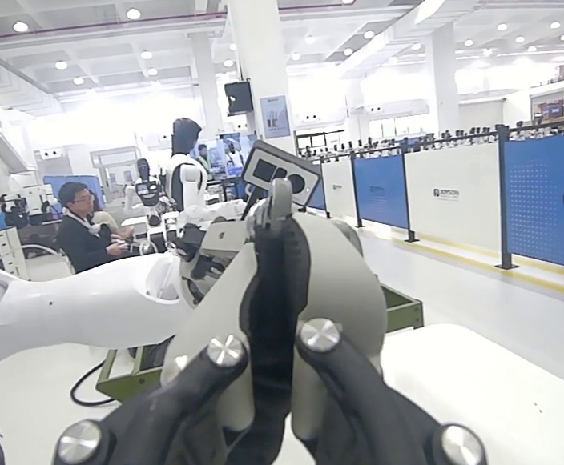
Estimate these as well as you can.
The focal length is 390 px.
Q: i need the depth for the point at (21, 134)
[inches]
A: 315.3
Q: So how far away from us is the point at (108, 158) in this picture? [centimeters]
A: 759.1
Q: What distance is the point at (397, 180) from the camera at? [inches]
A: 168.4
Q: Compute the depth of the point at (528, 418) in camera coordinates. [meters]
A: 0.472
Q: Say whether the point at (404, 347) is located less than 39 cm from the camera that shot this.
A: no
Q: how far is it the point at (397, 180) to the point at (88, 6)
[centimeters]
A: 756.8
